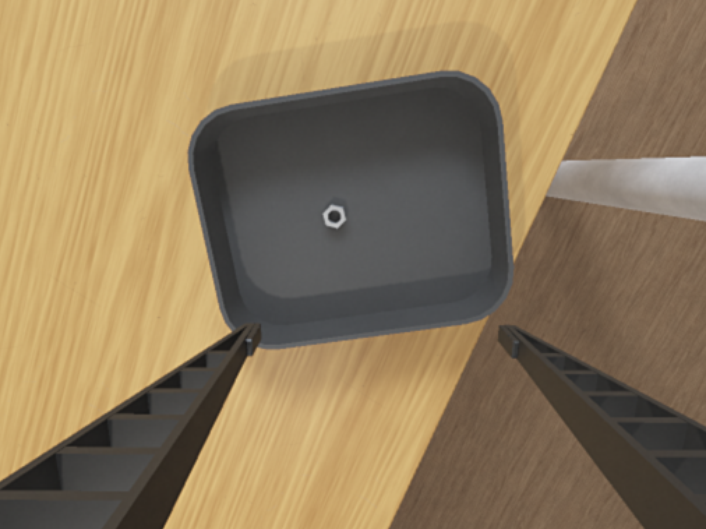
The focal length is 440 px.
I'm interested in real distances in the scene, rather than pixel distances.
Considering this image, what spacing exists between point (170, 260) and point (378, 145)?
0.233 meters

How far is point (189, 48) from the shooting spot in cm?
40.0

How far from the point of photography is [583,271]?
1.211 meters

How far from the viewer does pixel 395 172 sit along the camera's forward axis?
1.370ft

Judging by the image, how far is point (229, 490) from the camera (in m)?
0.499

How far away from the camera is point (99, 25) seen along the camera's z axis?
1.304 ft

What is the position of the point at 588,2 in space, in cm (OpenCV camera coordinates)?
(20.5, -22.9, 38.6)

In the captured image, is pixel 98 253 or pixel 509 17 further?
pixel 98 253

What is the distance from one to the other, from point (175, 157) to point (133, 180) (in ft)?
0.156

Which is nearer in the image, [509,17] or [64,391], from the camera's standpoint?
[509,17]

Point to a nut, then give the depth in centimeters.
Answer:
[334,224], 41.9 centimeters

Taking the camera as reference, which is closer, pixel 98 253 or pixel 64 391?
pixel 98 253

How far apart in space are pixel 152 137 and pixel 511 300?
1052 millimetres

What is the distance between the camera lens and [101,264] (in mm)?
445

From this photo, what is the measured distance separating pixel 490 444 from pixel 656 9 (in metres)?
1.227

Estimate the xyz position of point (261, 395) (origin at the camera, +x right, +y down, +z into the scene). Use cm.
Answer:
(-9.7, 13.9, 47.3)

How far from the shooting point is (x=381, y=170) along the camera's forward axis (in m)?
0.418

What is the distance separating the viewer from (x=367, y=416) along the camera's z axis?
1.562 ft

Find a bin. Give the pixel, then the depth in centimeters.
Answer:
(389, 191), 42.2 centimeters
